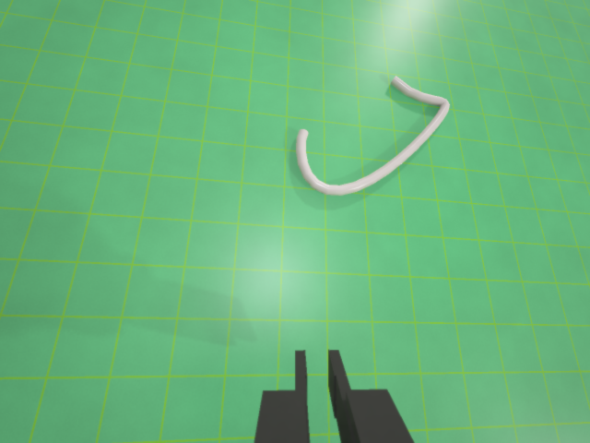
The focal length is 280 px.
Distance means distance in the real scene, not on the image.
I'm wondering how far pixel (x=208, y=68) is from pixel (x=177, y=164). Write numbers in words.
Eighty-one millimetres

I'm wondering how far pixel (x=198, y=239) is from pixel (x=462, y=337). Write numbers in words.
One hundred seventy-three millimetres

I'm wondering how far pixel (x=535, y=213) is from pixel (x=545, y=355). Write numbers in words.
One hundred one millimetres

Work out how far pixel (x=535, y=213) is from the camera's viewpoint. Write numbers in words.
Two hundred fifteen millimetres

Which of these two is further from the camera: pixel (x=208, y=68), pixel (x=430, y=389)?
Pixel (x=208, y=68)

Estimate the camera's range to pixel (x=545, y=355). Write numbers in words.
One hundred eighty-one millimetres

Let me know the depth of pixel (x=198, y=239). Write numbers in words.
One hundred sixty-seven millimetres

